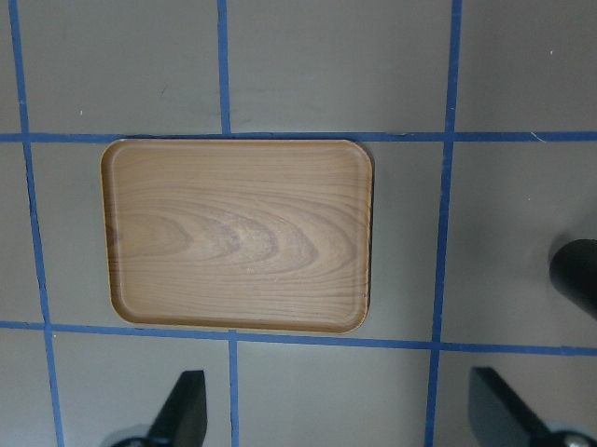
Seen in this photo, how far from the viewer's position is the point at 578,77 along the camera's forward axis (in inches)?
17.19

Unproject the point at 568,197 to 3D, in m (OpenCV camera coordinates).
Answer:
(0.284, -0.029, 0.459)

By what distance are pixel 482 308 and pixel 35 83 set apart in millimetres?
571

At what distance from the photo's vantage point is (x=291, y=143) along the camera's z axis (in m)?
0.477

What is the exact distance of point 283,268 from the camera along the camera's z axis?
504 millimetres

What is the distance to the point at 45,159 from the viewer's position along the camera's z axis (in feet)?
1.671

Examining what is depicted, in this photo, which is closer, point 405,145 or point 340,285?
point 405,145

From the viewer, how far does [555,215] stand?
0.464m

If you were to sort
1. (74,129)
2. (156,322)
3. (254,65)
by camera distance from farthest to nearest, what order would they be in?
(156,322), (74,129), (254,65)

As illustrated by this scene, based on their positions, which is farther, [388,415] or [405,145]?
[388,415]

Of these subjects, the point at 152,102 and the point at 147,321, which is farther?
the point at 147,321

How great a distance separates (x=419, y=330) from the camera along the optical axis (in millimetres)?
503

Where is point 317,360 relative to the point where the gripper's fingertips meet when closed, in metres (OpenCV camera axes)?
(0.008, 0.107, 0.363)

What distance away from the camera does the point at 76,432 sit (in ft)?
1.897

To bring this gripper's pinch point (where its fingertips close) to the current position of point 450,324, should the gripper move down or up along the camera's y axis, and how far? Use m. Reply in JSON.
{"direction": "down", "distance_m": 0.057}

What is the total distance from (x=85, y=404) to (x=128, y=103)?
39.3 centimetres

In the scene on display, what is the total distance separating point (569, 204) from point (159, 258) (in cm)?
46.2

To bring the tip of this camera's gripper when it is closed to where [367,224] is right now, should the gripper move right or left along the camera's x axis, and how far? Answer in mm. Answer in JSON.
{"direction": "right", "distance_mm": 61}

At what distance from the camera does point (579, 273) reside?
0.414 metres

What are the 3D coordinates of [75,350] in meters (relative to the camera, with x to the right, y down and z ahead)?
(-0.290, 0.162, 0.554)

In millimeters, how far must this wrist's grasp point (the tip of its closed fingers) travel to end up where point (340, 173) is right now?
338

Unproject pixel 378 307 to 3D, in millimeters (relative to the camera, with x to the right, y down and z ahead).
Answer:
(90, 96, 503)

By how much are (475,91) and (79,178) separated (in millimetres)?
453

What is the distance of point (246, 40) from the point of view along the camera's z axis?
46.2 cm

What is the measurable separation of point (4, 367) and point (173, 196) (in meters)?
0.337

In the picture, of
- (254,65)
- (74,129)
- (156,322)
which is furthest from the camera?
(156,322)

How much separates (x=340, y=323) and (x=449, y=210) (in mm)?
178
